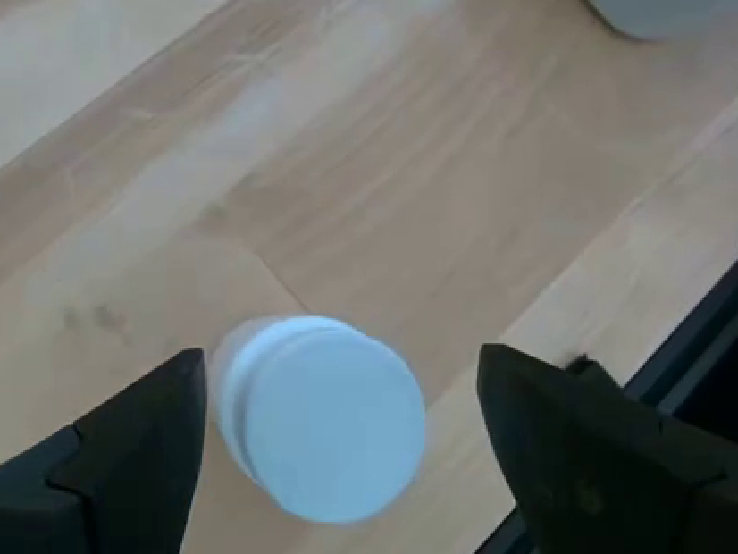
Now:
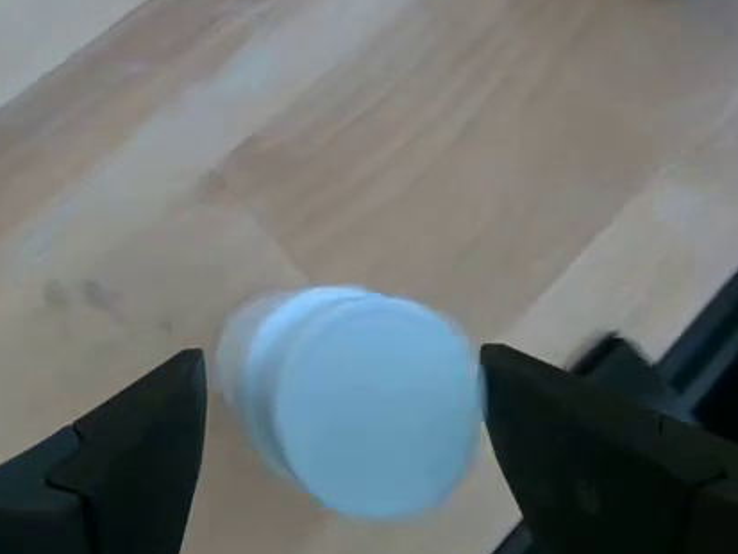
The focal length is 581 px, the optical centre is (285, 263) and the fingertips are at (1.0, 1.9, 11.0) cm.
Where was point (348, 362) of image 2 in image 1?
[318, 380]
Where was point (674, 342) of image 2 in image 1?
[643, 364]
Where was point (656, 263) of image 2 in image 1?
[626, 290]
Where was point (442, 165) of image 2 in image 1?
[426, 196]
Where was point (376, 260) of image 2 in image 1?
[362, 284]
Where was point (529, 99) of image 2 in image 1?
[510, 135]
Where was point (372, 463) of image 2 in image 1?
[337, 467]
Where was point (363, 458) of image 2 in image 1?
[330, 462]
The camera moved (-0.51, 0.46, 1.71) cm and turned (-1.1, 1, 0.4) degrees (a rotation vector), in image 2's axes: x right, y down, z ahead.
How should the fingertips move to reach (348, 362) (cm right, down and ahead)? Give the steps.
Same point in image 1: (318, 380)
Lens distortion: small
Corrected for the turn = (318, 380) rotated by (1.1, -1, -0.4) degrees = (309, 368)
Parallax in x = 309 - 348 = -39 px
Pixels from centre = 309 - 285 = 24 px
Depth = (focal length * move right - pixels from centre * move ahead) / parallax = (581 * (-0.51) - 24 * 1.71) / (-39) = (-296.31 - 41.04) / (-39) = -337.35 / (-39) = 8.7 cm
Right of the camera = (x - centre x) * depth / focal length = (348 - 285) * 8.7 / 581 = 0.9 cm
Down from the camera = (y - centre y) * depth / focal length = (362 - 263) * 8.7 / 581 = 1.5 cm
Offset = (right, down, depth) - fingertips = (0.9, 1.5, 8.7) - (1.0, 1.9, 11.0) = (-0.1, -0.4, -2.3) cm
Between the fingers? maybe
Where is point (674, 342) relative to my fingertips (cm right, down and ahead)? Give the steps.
Same point in image 1: (643, 364)
Lens distortion: small
Corrected for the turn = (643, 364) rotated by (1.1, -1, -0.4) degrees = (629, 349)
Parallax in x = 629 - 674 = -45 px
Pixels from centre = 629 - 285 = 344 px
Depth = (focal length * move right - pixels from centre * move ahead) / parallax = (581 * (-0.51) - 344 * 1.71) / (-45) = (-296.31 - 588.24) / (-45) = -884.55 / (-45) = 19.7 cm
Right of the camera: about 13.4 cm
Down from the camera: about 2.7 cm
Offset = (right, down, depth) - fingertips = (13.4, 2.7, 19.7) - (1.0, 1.9, 11.0) = (12.4, 0.8, 8.7) cm
Between the fingers? no
